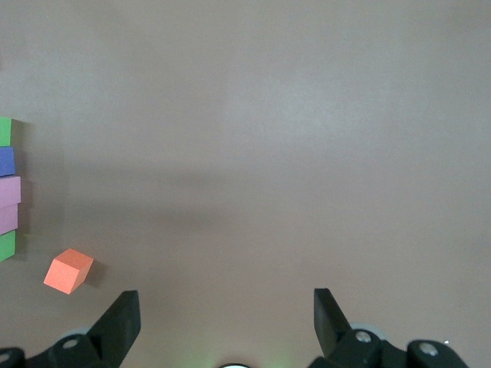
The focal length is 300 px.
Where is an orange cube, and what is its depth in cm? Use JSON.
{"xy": [68, 271], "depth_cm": 63.0}
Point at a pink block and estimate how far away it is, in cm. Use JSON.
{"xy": [9, 192], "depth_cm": 62.9}
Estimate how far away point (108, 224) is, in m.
0.670
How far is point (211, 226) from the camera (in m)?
0.666
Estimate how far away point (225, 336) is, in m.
0.716
